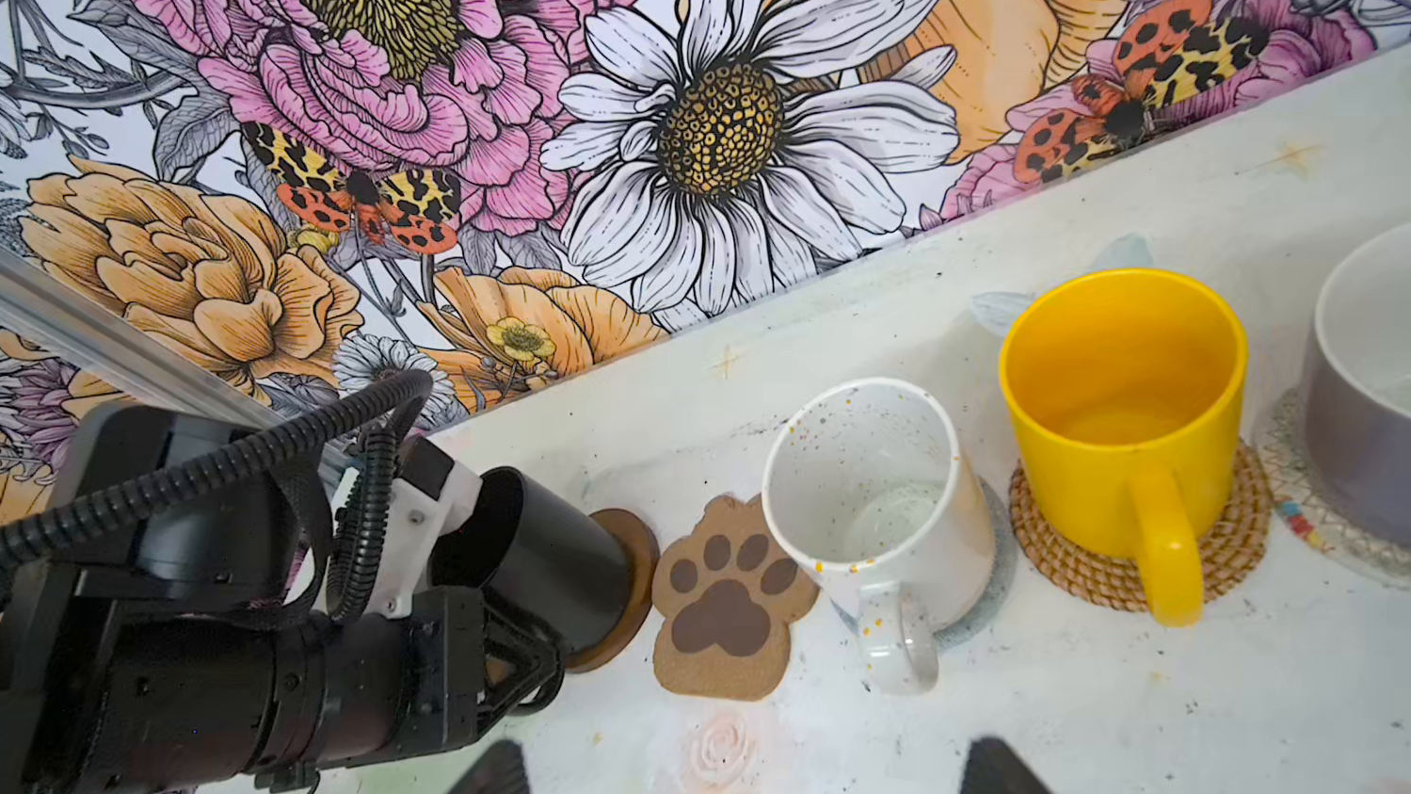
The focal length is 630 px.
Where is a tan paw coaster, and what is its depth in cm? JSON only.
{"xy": [733, 589], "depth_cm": 38.6}
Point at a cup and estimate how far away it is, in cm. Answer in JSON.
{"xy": [1122, 358], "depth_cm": 27.8}
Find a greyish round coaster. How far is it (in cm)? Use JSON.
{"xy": [965, 628], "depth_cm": 30.8}
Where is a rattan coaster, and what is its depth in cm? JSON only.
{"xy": [1097, 577], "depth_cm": 29.3}
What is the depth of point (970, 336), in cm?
40.8
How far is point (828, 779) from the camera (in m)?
0.308
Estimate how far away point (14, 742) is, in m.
0.178
